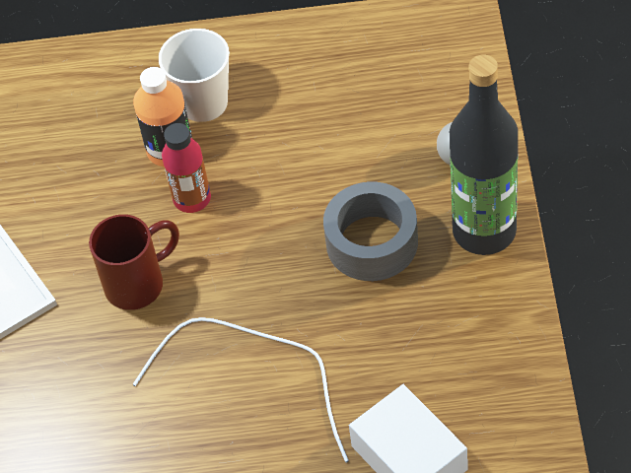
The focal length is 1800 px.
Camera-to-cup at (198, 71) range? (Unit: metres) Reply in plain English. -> The z-distance from the camera to the cup at (198, 71) is 2.28 m.
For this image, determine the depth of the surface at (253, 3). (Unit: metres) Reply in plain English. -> The distance from the camera to the surface at (253, 3) is 3.21 m.
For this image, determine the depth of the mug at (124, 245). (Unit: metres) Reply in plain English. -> The camera sees the mug at (124, 245) at a depth of 2.13 m.
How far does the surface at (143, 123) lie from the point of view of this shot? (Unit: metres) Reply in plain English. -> In this image, the depth of the surface at (143, 123) is roughly 2.17 m.
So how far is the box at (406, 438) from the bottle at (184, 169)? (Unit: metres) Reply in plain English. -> The Euclidean distance from the box at (406, 438) to the bottle at (184, 169) measures 0.43 m.
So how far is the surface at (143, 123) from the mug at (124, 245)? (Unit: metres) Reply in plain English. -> The direct distance between the surface at (143, 123) and the mug at (124, 245) works out to 0.16 m.
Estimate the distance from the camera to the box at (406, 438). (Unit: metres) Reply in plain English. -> In this image, the depth of the box at (406, 438) is roughly 1.93 m.
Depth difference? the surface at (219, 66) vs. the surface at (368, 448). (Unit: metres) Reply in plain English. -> The surface at (219, 66) is more remote from the camera than the surface at (368, 448) by 0.32 m.
